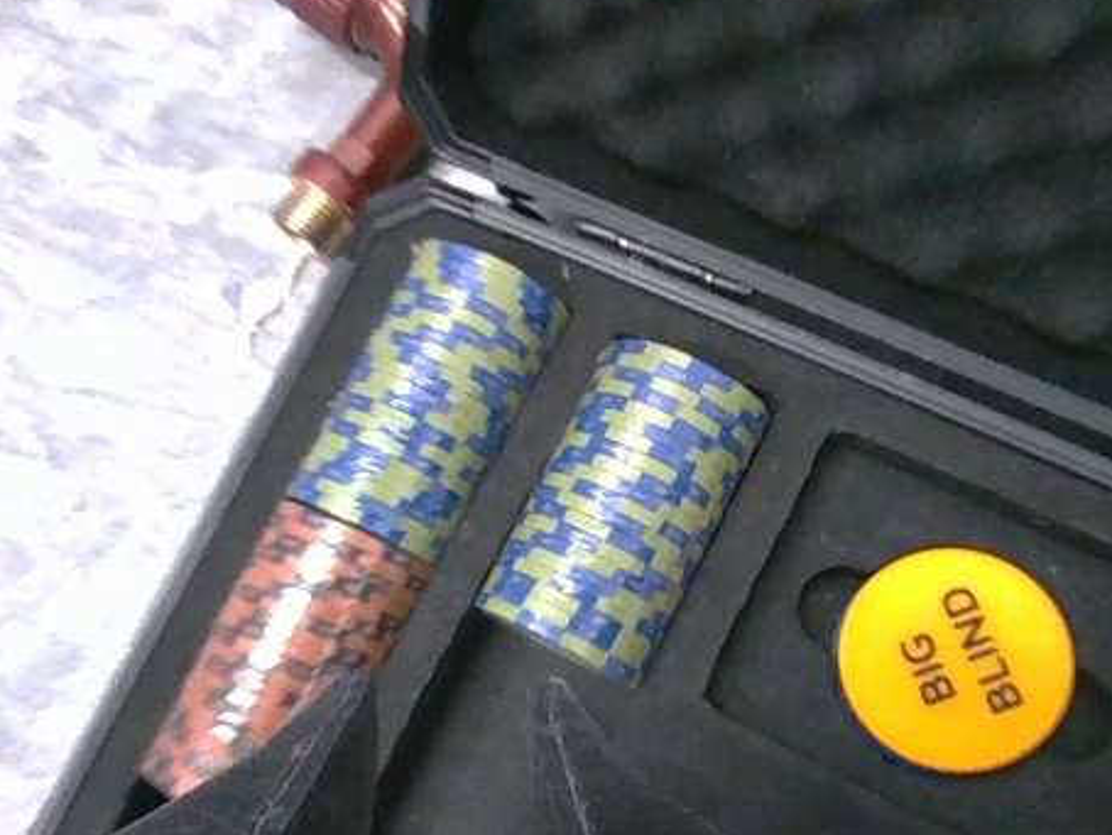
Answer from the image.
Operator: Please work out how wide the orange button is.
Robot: 4.9 centimetres.
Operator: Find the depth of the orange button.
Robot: 23.1 centimetres.
